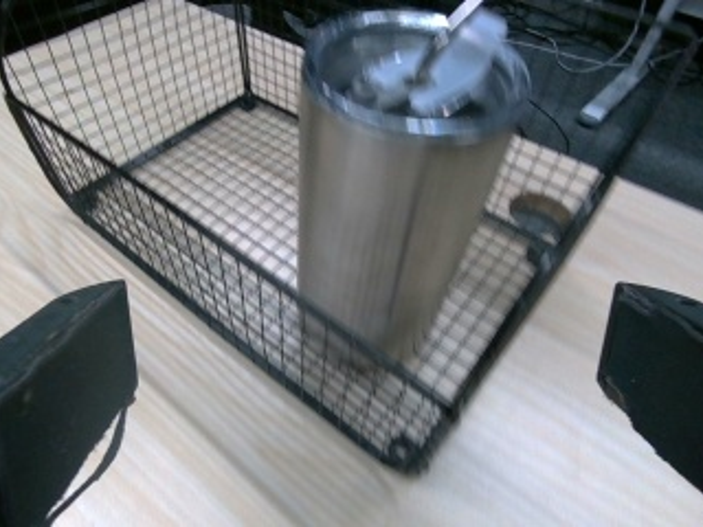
The segment joining the spot at pixel (x=609, y=124) and the tumbler at (x=400, y=174) has a length of 167cm.
The segment joining the spot at pixel (x=5, y=121) and the spot at pixel (x=264, y=216) has a length of 28cm.
The segment joining the spot at pixel (x=25, y=400) and the spot at pixel (x=192, y=352) has a length of 25cm.
The segment joining the spot at pixel (x=339, y=141) and the spot at pixel (x=233, y=418) has a length of 17cm.
The image puts the tumbler at (x=400, y=174) at a depth of 17cm.
The spot at pixel (x=25, y=400) lies at roughly 5cm from the camera.
The image puts the spot at pixel (x=264, y=216) at a depth of 36cm.
The camera is separated from the spot at pixel (x=192, y=352) by 29cm.
